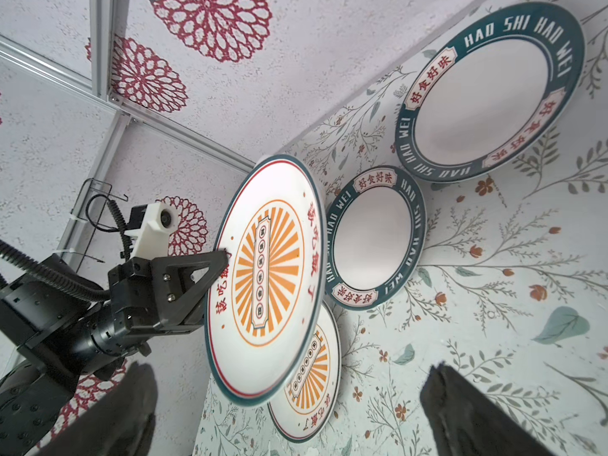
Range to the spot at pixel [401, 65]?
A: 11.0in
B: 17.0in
B
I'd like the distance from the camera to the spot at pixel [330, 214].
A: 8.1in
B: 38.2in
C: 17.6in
C
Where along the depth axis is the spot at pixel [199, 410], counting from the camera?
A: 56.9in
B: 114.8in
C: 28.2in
C
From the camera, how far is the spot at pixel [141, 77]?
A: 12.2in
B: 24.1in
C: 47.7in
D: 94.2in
B
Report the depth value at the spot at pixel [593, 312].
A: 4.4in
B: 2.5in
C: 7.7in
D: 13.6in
C
